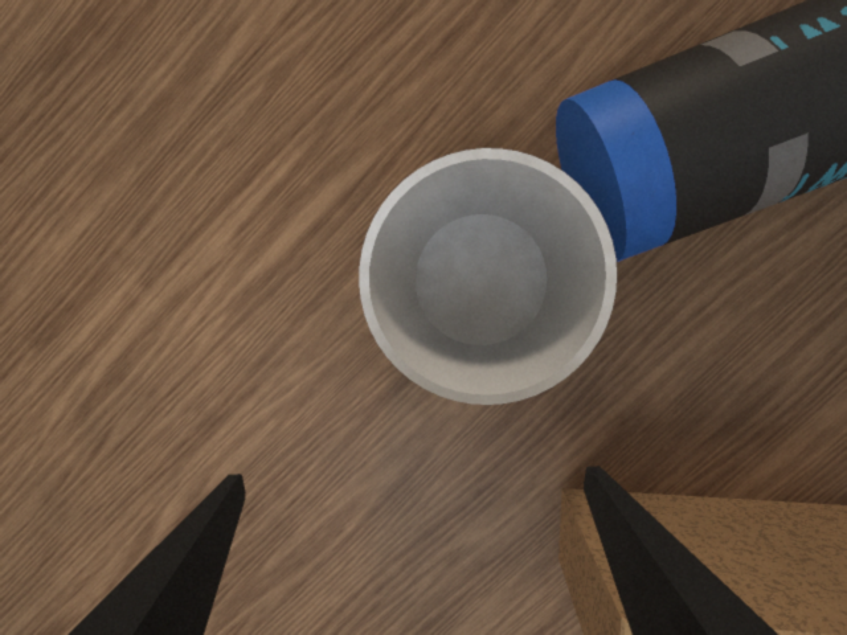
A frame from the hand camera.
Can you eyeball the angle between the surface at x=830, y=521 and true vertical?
~0°
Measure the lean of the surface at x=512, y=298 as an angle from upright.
~90°
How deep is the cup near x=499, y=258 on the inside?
~5.2 centimeters
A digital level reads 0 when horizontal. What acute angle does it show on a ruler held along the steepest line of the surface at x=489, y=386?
~85°
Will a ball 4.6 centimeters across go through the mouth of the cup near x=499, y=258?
yep
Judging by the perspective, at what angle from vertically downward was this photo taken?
~6°
